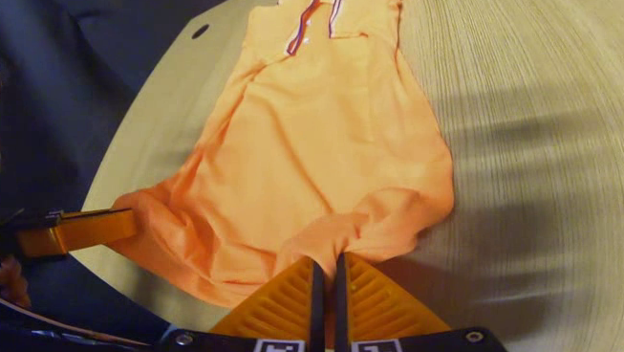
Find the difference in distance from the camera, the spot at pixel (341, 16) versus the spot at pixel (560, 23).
around 0.128 m

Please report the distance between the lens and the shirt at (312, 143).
around 0.231 m

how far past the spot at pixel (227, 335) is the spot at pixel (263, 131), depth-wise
around 0.183 m

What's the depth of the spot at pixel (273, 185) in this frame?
around 0.228 m

